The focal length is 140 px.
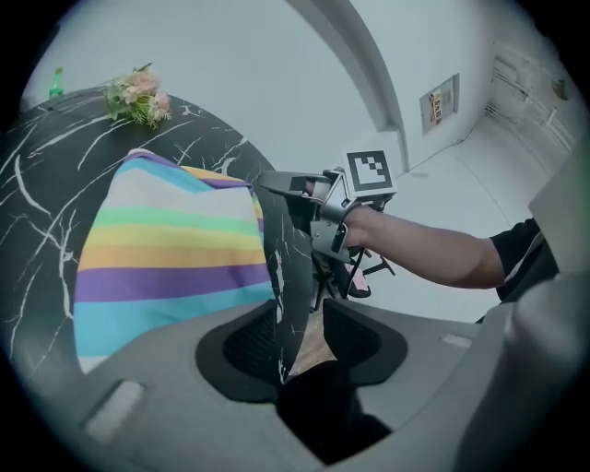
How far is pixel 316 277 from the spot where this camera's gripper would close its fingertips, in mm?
1344

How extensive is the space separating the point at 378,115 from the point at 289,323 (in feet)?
4.390

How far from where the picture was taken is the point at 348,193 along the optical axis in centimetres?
15.8

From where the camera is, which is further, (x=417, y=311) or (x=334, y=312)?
(x=417, y=311)

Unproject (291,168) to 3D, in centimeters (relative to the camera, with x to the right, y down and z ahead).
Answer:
(-4.8, -50.1, 104.7)

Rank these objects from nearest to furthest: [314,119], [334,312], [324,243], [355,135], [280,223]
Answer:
[334,312] → [324,243] → [280,223] → [314,119] → [355,135]

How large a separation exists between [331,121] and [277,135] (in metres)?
0.379

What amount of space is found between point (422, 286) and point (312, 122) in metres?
1.771

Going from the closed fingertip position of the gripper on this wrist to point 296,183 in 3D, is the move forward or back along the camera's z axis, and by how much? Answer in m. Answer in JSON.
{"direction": "forward", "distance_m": 0.073}

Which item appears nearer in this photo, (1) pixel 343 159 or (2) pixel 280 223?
(1) pixel 343 159

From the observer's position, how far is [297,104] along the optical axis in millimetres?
641

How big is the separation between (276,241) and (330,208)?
0.152m

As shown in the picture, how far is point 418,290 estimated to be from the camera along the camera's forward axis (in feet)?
3.671

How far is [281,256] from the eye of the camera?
0.272 metres

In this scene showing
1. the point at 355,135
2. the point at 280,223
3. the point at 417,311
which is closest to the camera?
the point at 280,223

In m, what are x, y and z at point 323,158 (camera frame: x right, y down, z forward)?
(0.204, -0.594, 1.044)

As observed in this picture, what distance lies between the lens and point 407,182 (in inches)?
50.83

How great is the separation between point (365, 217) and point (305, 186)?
0.093 m

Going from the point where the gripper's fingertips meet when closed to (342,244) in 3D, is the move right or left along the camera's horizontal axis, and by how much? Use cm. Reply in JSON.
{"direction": "right", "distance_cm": 5.5}

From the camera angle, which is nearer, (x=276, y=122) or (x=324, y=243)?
(x=324, y=243)

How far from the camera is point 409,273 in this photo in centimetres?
120.5

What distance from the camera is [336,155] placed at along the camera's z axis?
1048 millimetres

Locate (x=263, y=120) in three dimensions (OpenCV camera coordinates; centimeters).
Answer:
(-20.1, -64.5, 67.1)

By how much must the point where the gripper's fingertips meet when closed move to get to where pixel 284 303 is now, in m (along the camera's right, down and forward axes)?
(-0.030, 0.066, 0.105)

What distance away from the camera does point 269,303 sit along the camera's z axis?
0.286ft

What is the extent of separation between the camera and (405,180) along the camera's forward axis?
4.294ft

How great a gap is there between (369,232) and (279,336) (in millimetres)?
198
